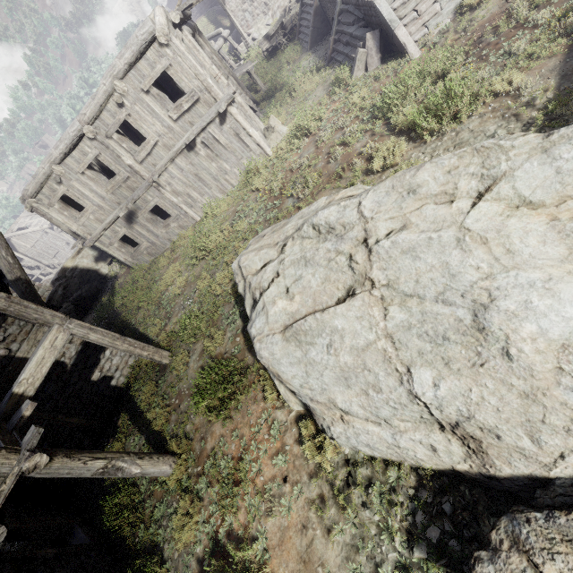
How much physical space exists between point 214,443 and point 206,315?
3.72 metres

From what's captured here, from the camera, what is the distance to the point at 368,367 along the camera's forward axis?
12.6 ft

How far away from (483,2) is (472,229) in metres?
10.1

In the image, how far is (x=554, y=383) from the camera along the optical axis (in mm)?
2686

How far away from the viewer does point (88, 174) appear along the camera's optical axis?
11.9 metres

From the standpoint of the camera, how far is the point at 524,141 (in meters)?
3.09

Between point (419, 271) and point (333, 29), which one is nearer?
point (419, 271)

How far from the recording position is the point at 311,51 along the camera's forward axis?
16281 mm

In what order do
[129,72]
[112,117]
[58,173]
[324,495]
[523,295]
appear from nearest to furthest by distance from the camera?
[523,295]
[324,495]
[129,72]
[112,117]
[58,173]

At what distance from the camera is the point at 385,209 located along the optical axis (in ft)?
12.6

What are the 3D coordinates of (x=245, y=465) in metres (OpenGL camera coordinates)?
(-0.80, -3.50, -5.61)

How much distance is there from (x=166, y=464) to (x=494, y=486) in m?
6.19

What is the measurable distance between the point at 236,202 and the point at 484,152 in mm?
10139

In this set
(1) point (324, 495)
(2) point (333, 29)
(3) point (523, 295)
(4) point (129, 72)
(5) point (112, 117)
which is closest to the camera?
(3) point (523, 295)

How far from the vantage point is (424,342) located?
3467mm

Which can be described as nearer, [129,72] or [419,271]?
[419,271]

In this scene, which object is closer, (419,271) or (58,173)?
(419,271)

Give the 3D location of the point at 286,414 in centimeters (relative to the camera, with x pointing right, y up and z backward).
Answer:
(1, -254, -566)

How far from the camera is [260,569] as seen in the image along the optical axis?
4574mm

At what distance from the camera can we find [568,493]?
273 cm

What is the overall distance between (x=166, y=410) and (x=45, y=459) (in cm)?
317

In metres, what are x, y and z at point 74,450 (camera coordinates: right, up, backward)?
(-3.99, -3.10, -5.40)

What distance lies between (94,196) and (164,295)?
5.47 m
